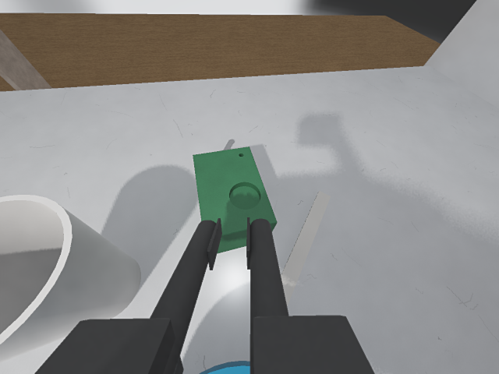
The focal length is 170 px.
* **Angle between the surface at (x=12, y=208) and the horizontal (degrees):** 83
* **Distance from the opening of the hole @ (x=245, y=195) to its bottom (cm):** 0.7
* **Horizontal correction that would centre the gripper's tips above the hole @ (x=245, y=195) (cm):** 3.6
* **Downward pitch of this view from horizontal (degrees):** 57
